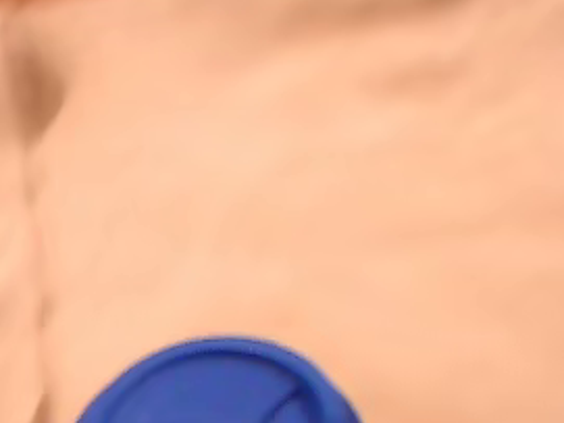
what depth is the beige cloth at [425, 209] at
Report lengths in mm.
225 mm.
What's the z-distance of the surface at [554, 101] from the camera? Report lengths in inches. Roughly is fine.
11 in.
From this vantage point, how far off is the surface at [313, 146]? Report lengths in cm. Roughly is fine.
25 cm.
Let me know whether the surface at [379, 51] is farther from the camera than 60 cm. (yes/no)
No.
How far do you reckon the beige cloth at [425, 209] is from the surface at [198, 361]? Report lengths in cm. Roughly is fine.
12 cm.
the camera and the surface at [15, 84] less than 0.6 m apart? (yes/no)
Yes.
